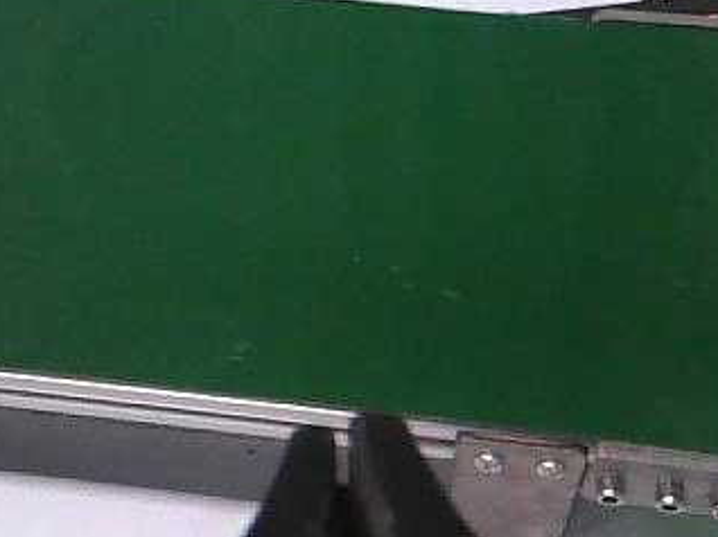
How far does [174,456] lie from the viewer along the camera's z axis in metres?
0.33

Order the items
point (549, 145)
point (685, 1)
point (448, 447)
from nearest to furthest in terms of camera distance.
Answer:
point (448, 447) < point (549, 145) < point (685, 1)

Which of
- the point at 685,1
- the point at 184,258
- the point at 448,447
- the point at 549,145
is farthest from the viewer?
the point at 685,1

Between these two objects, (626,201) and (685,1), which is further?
(685,1)

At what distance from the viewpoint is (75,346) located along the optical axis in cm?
29.9

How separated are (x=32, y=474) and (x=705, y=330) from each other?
208 mm

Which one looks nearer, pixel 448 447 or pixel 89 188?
pixel 448 447

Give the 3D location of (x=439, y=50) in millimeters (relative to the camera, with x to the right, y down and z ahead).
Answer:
(26, -71, 359)

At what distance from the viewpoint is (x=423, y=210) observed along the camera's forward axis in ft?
1.07

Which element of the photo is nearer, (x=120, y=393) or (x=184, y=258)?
(x=120, y=393)

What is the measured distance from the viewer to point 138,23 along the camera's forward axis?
1.191 ft

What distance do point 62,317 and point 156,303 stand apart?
0.03 meters

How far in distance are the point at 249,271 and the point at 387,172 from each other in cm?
5.3

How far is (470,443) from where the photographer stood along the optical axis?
28.9 cm

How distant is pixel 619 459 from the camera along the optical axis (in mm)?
284

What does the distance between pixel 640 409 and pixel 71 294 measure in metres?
0.16

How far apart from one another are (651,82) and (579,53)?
0.081 feet

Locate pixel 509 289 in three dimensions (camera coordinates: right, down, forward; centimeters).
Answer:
(4.2, 0.6, 31.0)

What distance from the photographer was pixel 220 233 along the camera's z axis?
0.32 metres

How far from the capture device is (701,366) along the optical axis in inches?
11.72

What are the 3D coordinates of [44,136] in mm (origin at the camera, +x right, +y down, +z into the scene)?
(-97, -40, 338)

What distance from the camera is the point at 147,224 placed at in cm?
32.1

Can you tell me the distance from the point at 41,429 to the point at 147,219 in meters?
0.07
